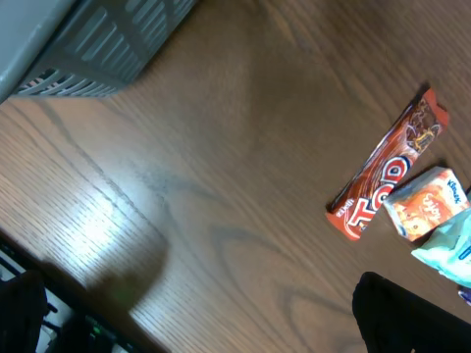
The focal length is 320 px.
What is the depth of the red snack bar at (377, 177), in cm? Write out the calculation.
Real size ≈ 16.9 cm
Endpoints: (338, 228), (436, 104)
Size in pixels = √((436 − 338)² + (228 − 104)²) = 158 px
Distance from the camera = focal length × real size / size in pixels = 320 × 16.9 / 158 = 34.2 cm
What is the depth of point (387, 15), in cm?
34.4
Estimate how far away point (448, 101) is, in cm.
35.5
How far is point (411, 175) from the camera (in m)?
0.365
